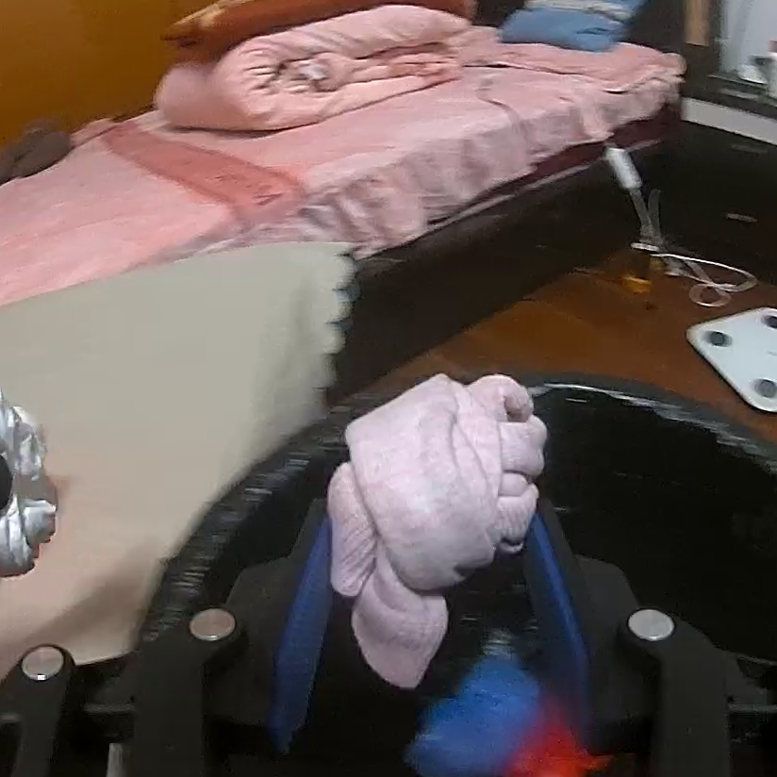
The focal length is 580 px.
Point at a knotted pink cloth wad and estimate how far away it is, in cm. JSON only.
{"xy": [439, 504], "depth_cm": 9.9}
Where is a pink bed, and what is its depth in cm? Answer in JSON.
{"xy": [290, 174], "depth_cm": 93.9}
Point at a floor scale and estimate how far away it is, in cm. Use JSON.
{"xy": [768, 357], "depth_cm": 105.4}
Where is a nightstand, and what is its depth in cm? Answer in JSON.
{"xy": [768, 156], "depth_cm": 111.5}
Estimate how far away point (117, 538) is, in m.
0.283
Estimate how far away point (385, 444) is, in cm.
10.5
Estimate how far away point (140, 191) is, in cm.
98.9
